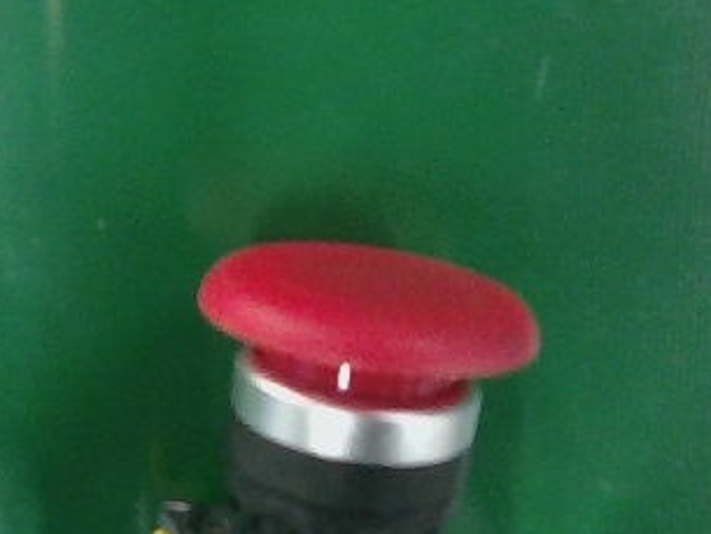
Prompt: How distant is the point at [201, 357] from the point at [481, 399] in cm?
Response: 4.0

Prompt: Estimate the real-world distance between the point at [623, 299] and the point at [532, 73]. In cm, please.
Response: 3.4

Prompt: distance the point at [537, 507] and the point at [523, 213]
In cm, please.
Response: 4.3

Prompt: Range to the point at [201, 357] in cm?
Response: 14.8

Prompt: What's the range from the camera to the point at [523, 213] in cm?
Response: 15.1

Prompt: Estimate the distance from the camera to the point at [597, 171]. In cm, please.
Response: 15.1

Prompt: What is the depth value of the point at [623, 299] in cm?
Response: 15.6

